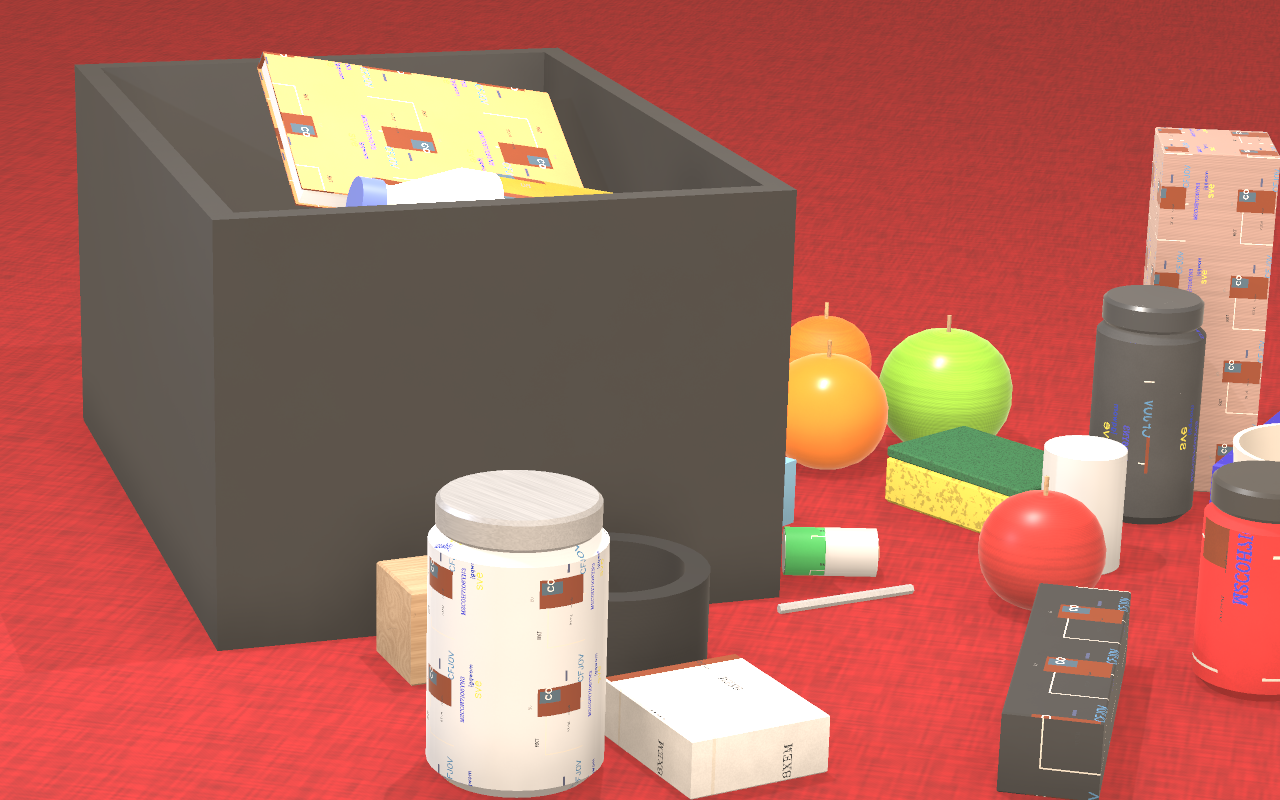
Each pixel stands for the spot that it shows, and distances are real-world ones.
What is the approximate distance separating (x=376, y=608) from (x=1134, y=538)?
0.449 metres

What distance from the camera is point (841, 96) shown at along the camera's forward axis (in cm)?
296.2

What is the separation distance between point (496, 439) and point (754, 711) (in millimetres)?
228

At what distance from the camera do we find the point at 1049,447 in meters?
1.701

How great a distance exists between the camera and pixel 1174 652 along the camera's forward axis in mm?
1596

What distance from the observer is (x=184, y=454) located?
5.279 feet

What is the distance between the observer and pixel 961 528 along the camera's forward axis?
1772 millimetres

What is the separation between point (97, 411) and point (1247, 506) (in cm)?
71.3

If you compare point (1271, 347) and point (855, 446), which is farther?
point (1271, 347)

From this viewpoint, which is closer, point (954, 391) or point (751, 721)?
point (751, 721)

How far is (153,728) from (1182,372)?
629mm

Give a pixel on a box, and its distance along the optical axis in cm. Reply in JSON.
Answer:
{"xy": [1217, 264], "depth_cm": 180.7}

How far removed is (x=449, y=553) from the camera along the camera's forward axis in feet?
4.516

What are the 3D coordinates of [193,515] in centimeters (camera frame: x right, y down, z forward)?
(-22.7, 5.9, 159.7)

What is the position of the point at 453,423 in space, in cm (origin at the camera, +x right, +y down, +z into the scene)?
(-9.3, 1.2, 156.8)

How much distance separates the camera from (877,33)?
3292 millimetres

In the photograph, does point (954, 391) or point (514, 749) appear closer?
point (514, 749)

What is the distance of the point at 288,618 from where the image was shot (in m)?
1.569
